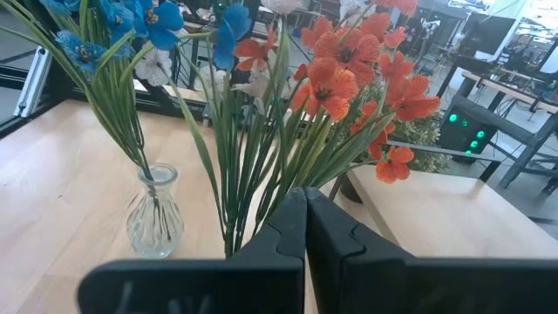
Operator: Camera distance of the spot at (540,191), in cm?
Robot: 274 cm
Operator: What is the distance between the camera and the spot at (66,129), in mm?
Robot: 498 mm
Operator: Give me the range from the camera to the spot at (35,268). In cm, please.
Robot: 29 cm
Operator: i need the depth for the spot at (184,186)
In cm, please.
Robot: 45 cm
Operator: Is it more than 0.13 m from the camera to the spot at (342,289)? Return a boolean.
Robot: false
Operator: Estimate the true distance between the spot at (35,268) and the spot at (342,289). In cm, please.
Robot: 36 cm
